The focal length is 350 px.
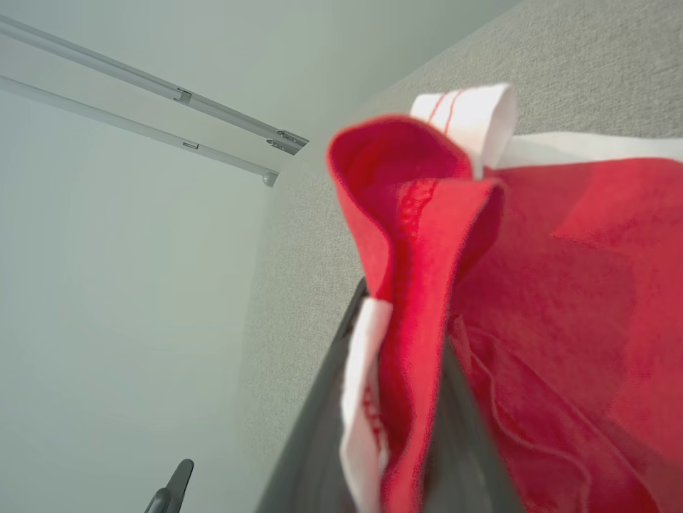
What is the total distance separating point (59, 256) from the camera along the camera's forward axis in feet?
2.60

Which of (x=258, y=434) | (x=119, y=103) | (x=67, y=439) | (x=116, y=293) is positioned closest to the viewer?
(x=258, y=434)

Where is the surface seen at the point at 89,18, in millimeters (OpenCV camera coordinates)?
(-504, -476, 725)

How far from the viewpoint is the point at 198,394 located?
82.0 centimetres

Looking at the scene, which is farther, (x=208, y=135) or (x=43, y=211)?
(x=208, y=135)

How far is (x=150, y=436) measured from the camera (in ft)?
2.51

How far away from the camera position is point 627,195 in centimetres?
13.1

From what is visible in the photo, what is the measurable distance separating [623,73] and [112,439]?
3.122 feet

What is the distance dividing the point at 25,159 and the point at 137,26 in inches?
15.44

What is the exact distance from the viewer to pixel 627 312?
12.2 cm

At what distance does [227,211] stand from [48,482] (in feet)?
2.23

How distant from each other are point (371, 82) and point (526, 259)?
2.315ft

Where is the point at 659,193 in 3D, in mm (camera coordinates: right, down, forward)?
(127, -25, 125)

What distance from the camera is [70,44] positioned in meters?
0.81

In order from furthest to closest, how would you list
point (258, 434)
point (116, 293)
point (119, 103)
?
point (119, 103) → point (116, 293) → point (258, 434)

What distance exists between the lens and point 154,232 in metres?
0.91

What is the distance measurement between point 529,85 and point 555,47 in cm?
2.8

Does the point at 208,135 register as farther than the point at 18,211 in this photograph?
Yes

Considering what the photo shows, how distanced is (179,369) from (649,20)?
92.4 centimetres

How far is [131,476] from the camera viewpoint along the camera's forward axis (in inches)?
28.87

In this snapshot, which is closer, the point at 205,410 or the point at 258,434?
the point at 258,434

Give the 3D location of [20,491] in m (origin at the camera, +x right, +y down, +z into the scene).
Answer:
(-0.578, 0.423, 0.653)

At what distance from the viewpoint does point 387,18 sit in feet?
1.90
